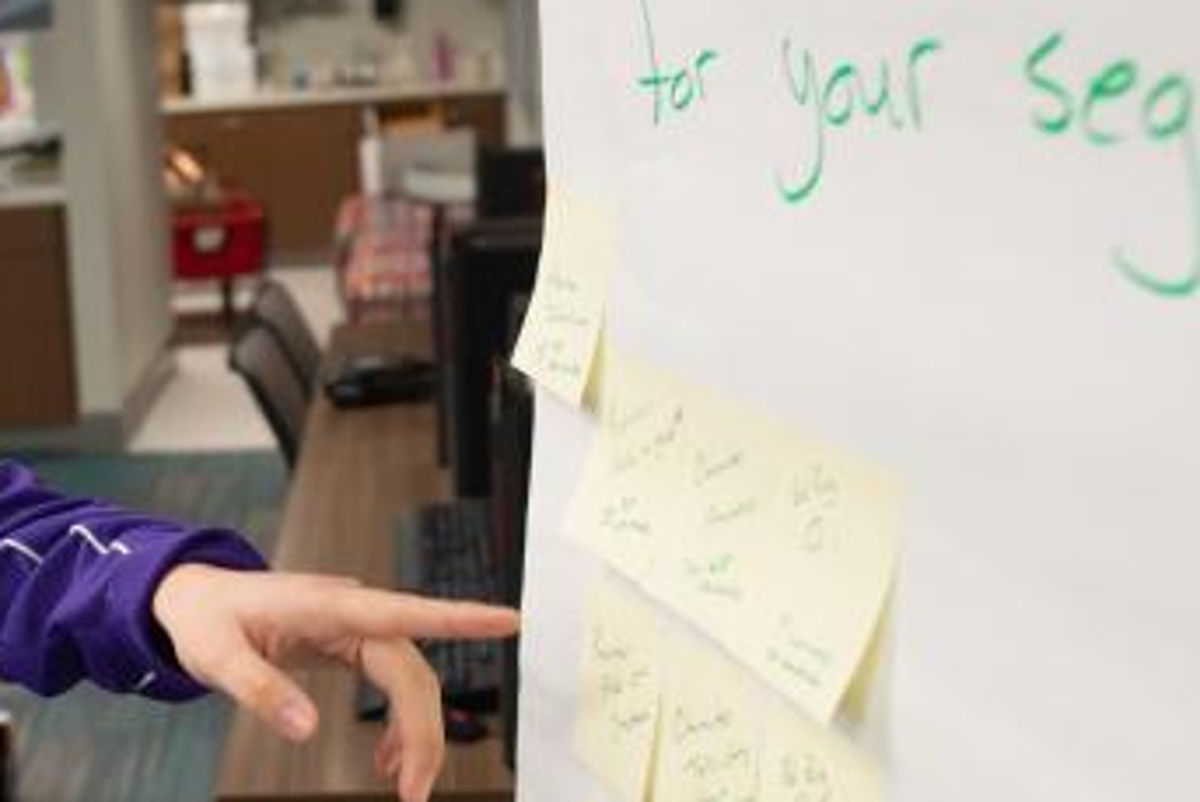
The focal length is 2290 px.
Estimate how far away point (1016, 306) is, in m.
0.83
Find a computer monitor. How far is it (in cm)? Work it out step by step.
Location: (477, 337)
Opposite edges: (456, 495), (491, 218)
Size in pixels = sqrt((491 - 456)^2 + (495 - 218)^2) = 279 px
Physical size: about 30.1 cm
Distance from the camera = focal length * physical size / size in pixels = 2290 * 30.1 / 279 = 247.1 cm
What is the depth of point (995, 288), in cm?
83.5
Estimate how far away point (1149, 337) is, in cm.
78.2
